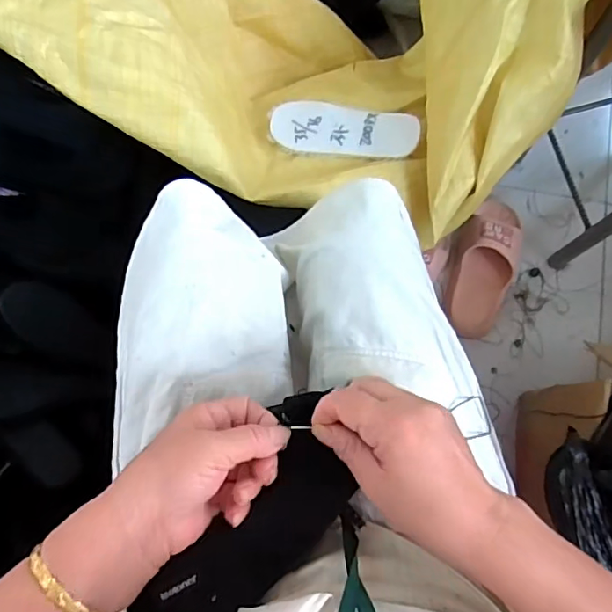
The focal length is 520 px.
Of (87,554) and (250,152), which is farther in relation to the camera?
(250,152)

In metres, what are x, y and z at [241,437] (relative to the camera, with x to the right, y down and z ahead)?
(-0.041, 0.084, 0.333)

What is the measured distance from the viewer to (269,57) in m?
0.77

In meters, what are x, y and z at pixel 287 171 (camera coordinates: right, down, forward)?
(-0.023, -0.171, 0.663)

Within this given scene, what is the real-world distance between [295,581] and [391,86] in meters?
0.59

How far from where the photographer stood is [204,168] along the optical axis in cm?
61.0

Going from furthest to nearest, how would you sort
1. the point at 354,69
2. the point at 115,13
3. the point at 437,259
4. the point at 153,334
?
the point at 437,259, the point at 354,69, the point at 115,13, the point at 153,334

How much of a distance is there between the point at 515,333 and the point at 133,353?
0.69m

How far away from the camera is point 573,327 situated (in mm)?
912

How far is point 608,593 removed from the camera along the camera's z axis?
294 mm

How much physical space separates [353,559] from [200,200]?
0.30 metres

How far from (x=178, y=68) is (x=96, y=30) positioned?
0.09 m

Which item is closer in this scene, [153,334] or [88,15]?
[153,334]

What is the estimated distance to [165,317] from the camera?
41.9cm

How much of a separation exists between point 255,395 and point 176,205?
0.557 ft

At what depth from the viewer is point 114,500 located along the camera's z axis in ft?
0.97

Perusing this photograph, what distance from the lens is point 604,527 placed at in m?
0.50

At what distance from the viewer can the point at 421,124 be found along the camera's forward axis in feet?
2.13

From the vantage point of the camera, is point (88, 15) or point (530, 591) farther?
point (88, 15)

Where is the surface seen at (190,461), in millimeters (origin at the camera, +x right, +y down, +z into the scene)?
(-69, 93, 313)

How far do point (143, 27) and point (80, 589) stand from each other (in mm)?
589

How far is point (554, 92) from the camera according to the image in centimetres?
56.3

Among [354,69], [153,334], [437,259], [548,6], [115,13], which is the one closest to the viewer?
[153,334]
